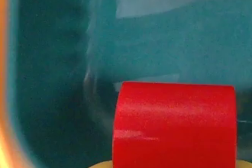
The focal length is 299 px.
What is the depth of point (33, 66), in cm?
15.3
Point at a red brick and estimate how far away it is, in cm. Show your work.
Location: (173, 134)
Edge pixels: (113, 165), (235, 165)
Size in pixels = 235 - 113 = 122 px
Actual size ≈ 3.1 cm
Distance from the camera = focal length × actual size / size in pixels = 299 × 3.1 / 122 = 7.6 cm
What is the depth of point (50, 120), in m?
0.17
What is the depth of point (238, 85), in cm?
18.6
